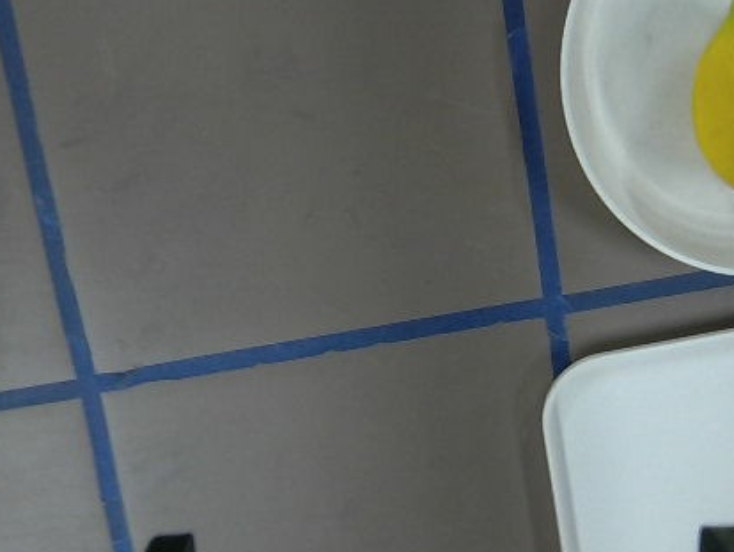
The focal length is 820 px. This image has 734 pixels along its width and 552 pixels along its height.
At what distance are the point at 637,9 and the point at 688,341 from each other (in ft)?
0.545

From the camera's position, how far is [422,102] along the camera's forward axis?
1.295ft

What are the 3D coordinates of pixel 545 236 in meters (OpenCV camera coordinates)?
(0.089, -0.019, 0.409)

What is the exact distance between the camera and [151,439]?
42.5 centimetres

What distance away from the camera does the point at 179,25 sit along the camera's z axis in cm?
38.6

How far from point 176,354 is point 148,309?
0.026 m

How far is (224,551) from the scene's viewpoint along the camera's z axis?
1.434 ft

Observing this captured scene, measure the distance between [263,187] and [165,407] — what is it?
0.123m

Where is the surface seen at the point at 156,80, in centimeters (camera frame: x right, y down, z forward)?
(-10.0, -9.3, 39.1)

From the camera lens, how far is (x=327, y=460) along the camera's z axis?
429 mm

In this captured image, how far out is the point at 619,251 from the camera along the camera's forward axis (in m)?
0.411

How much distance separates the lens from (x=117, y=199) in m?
0.401

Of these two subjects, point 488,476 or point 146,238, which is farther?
point 488,476

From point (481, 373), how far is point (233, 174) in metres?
0.159

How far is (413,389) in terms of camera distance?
0.422 meters

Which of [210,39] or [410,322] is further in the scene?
[410,322]

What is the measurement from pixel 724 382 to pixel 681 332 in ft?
0.113

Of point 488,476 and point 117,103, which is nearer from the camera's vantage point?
point 117,103

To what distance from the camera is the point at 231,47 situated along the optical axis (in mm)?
388

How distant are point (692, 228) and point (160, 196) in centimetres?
25.9

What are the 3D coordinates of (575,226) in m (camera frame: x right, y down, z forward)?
(0.104, -0.025, 0.408)
